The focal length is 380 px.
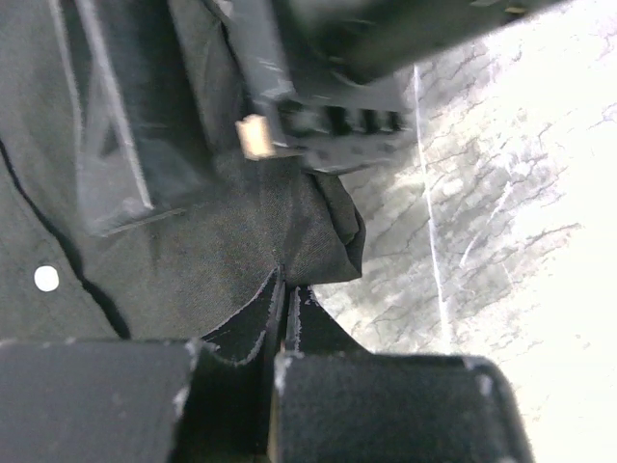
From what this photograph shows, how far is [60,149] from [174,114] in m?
0.132

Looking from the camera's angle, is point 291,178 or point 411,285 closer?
point 291,178

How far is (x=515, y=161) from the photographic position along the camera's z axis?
0.588 ft

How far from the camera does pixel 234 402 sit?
0.050 meters

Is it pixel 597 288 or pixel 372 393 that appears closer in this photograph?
pixel 372 393

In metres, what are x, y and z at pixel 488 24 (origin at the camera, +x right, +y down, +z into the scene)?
(0.040, -0.047, 0.083)

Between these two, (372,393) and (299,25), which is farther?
(299,25)

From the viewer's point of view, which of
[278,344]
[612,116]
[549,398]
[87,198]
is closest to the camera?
[278,344]

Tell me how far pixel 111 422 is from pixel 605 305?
0.224m

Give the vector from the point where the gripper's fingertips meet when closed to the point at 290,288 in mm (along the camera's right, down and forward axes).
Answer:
(1, 0, -28)

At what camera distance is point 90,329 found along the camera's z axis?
0.642 feet

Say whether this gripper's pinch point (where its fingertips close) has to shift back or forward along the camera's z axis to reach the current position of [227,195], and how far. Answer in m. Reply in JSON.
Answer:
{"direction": "forward", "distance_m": 0.035}

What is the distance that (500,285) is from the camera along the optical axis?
0.188 meters

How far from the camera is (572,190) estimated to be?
17.7cm

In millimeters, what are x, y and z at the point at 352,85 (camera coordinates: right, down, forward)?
(12, -41, 103)

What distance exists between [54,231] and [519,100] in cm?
23.5

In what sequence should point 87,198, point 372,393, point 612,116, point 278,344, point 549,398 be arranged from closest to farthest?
point 372,393, point 278,344, point 87,198, point 612,116, point 549,398

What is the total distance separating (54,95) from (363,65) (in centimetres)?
15.8

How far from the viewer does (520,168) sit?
0.588 ft

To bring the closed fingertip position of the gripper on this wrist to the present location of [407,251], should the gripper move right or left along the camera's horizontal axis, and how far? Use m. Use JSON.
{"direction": "right", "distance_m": 0.057}

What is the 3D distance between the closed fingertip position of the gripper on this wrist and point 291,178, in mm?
48

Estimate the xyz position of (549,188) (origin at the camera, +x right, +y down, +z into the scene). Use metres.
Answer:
(0.116, -0.022, 0.179)

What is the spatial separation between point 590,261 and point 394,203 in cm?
9.8

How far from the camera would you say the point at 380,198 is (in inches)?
7.49

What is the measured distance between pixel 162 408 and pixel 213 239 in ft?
0.530

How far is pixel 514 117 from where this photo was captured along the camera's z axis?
17.6 cm

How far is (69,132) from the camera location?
0.179 meters
